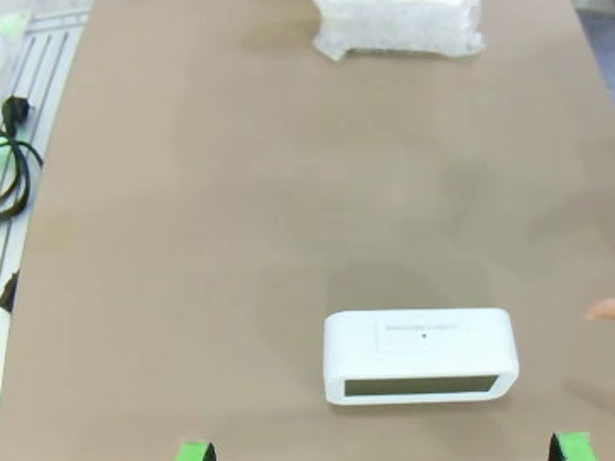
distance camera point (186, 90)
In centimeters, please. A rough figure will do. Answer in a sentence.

The z-distance from the camera to point (186, 90) is 63 cm.

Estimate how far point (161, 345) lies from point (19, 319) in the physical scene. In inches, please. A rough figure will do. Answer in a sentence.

Point (19, 319) and point (161, 345) are 6 in apart.

